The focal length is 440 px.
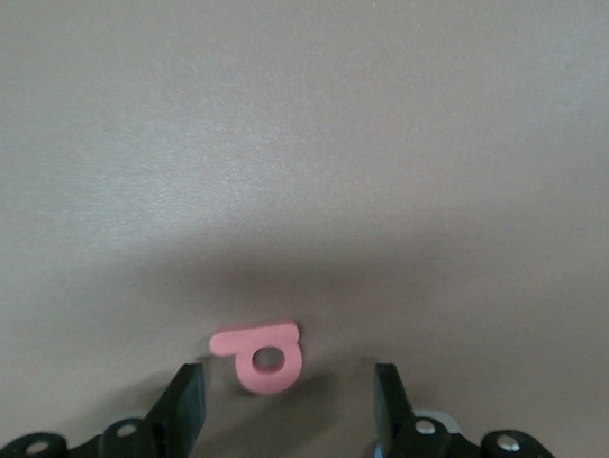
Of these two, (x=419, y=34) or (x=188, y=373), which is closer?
(x=188, y=373)

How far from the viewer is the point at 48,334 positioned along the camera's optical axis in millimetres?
159

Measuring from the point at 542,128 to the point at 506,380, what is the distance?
0.351 ft

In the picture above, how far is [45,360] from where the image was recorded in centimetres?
15.9

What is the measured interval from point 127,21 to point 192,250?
0.290 feet

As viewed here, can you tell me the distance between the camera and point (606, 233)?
0.184 meters

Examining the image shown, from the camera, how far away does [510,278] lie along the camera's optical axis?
18.0 centimetres

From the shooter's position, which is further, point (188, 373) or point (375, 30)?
point (375, 30)

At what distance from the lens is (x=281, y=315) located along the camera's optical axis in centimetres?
16.9

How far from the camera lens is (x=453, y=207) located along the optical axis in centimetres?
17.6

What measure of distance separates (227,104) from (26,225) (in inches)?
3.34

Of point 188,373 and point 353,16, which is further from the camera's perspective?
point 353,16

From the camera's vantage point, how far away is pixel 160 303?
16.4cm

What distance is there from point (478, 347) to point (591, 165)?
0.303ft

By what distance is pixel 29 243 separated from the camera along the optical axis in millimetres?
158

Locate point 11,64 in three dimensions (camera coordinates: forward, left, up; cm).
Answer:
(15.7, 10.5, 5.9)

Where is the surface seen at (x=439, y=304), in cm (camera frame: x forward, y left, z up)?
(17.6, -5.5, -3.1)

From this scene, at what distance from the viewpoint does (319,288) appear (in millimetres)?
170

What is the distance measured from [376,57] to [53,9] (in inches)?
4.80

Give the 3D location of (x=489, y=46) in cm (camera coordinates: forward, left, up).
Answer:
(17.7, -7.7, 7.6)

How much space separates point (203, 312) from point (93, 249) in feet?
0.151
